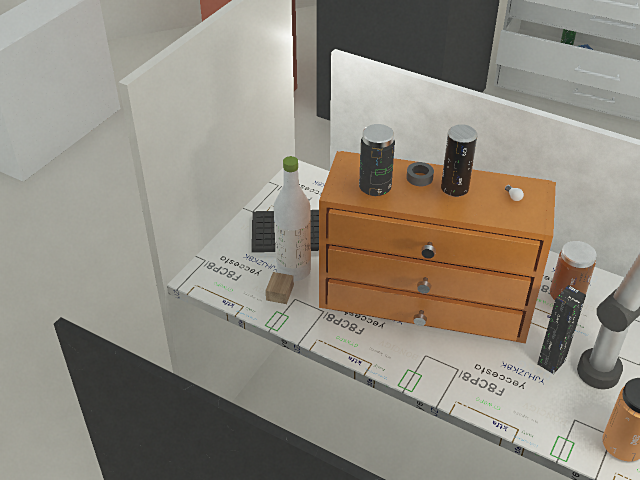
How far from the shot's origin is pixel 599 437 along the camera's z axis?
154.5 cm

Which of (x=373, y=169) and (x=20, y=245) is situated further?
(x=20, y=245)

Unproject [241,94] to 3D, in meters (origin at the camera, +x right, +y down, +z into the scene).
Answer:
(-0.170, -0.315, 1.825)

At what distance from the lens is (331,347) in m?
1.700

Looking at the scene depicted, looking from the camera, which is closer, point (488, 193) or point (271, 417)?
point (488, 193)

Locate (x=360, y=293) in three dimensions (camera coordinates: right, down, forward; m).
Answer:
(0.082, 0.108, 1.704)

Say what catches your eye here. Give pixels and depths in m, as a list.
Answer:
- bottle [292, 225]: 1.725 m
- box [561, 329]: 1.569 m

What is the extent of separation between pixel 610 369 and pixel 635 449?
17.9cm

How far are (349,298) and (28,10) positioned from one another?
1890mm

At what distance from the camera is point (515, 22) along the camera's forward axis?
3419 millimetres

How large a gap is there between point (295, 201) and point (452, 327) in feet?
1.339

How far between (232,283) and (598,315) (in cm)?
76.0

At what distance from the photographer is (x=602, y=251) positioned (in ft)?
6.974

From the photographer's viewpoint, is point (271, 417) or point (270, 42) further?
point (271, 417)

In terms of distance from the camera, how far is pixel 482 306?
5.438ft

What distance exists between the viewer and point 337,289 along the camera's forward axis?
67.39 inches

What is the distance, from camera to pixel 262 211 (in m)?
1.984

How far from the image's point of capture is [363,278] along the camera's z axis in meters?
1.673
